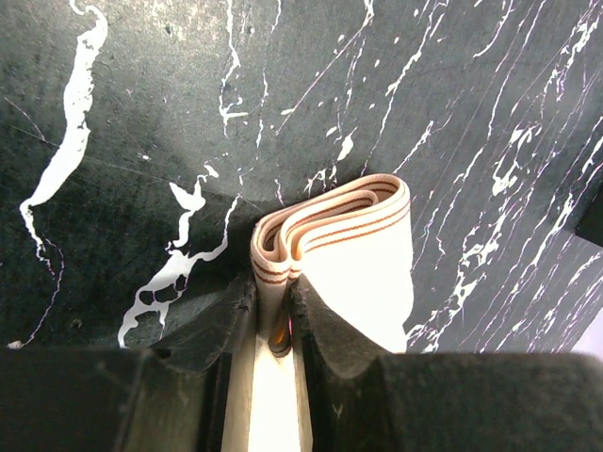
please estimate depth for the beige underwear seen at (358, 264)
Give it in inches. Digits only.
6.3
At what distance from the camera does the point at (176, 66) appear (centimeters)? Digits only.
10.3
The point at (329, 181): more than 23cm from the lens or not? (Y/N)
N
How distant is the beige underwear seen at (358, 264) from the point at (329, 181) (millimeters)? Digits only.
34
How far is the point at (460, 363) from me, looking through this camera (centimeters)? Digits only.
3.4
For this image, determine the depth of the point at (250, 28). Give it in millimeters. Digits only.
110
